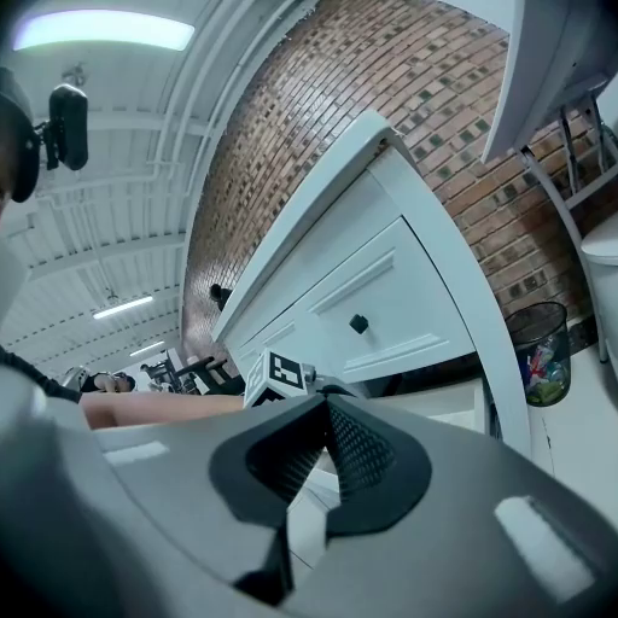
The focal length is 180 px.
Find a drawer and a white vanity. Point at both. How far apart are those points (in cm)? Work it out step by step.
Drawer: pixel (390, 284), depth ≈ 26.6 cm
White vanity: pixel (363, 281), depth ≈ 29.1 cm
Gap across the image ≈ 3.7 cm
Depth gap = 29.1 − 26.6 = 2.5 cm
Straight-line distance = √(gap across the image² + depth gap²) = √(3.7² + 2.5²) = 4.5 cm
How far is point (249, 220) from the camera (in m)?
1.175
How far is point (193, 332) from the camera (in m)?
3.522
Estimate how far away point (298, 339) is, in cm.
44.9
